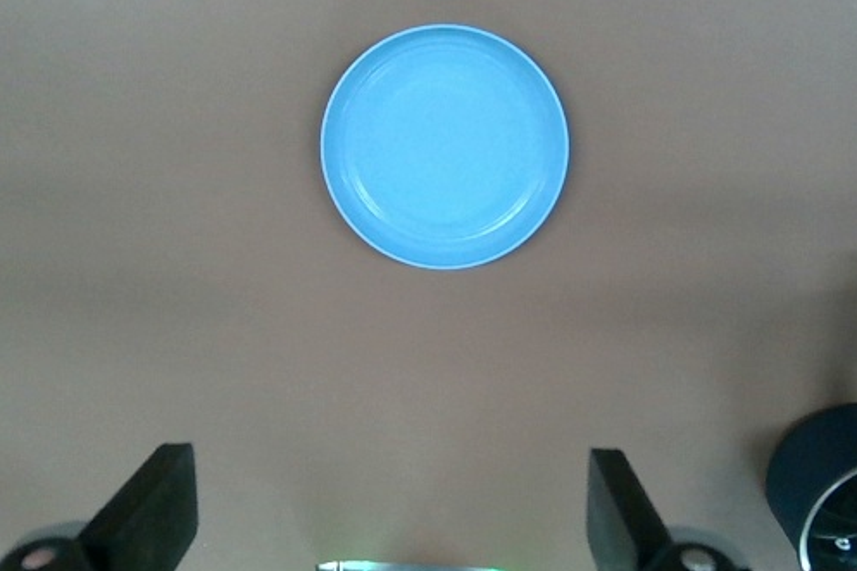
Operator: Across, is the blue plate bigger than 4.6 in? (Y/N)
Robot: Y.
